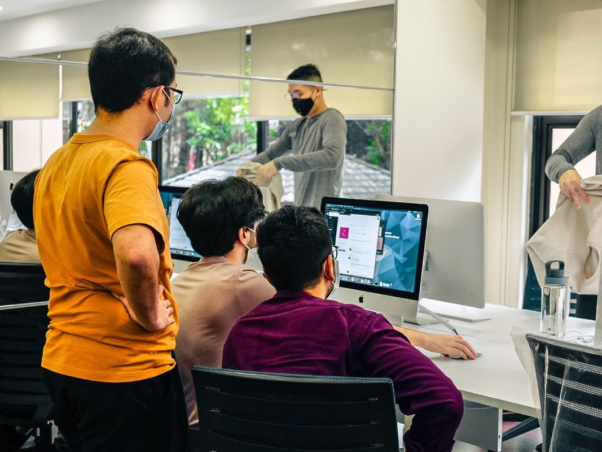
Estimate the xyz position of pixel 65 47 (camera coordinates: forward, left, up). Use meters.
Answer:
(2.60, 0.88, 0.67)

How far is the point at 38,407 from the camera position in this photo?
2292 millimetres

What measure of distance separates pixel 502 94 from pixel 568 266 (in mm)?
2176

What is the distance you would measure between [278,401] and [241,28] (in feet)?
7.92

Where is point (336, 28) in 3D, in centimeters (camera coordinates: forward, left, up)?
(366, -19, 104)

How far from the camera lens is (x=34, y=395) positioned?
2280 mm

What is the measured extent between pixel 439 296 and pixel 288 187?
1.12 m

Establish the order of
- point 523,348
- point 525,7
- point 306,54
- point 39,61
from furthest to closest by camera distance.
point 525,7 → point 306,54 → point 39,61 → point 523,348

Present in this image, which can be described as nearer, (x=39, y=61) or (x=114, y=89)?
(x=114, y=89)

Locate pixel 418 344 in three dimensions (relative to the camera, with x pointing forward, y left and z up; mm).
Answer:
(2039, -346, -348)

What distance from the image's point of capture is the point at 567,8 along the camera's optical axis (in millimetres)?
4060

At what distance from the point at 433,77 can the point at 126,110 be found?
279 cm

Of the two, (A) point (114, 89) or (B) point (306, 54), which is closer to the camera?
(A) point (114, 89)

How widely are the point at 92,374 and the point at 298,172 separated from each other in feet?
7.16

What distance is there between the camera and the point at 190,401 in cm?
185

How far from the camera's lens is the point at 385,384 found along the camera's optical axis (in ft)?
3.83

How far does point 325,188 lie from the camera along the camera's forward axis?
3608mm

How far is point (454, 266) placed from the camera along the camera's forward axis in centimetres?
258

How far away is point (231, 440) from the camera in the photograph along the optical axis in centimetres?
126

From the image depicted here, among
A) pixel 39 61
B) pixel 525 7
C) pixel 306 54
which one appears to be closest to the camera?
pixel 39 61

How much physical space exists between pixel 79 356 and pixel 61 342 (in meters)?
0.06

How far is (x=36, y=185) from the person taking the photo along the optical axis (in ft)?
5.18

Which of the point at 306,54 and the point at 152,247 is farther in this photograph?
the point at 306,54
